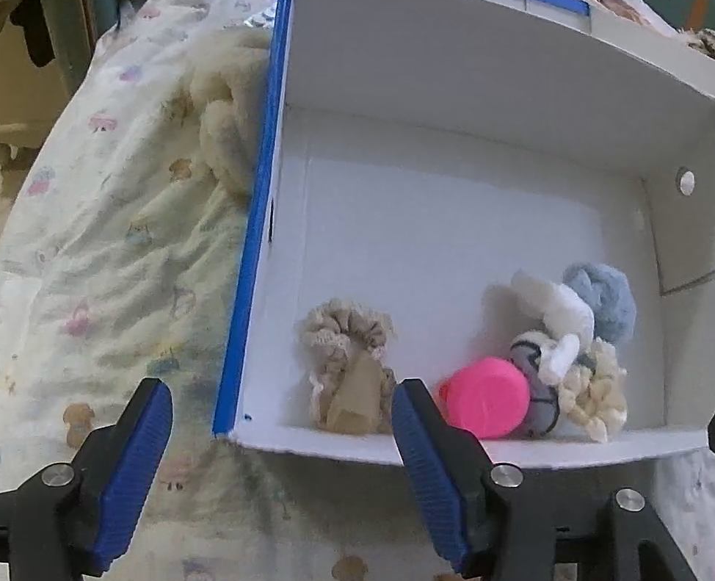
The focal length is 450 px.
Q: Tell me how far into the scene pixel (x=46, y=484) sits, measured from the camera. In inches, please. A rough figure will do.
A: The depth is 3 in.
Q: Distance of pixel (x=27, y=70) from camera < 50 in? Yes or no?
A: Yes
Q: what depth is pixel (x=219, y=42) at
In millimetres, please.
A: I'd estimate 303 mm.
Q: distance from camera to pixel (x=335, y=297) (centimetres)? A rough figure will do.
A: Estimated at 27 cm.
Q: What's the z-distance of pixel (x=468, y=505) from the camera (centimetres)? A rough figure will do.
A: Close to 7 cm.
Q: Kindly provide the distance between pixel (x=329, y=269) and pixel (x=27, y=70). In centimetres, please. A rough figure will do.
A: That's roughly 75 cm.
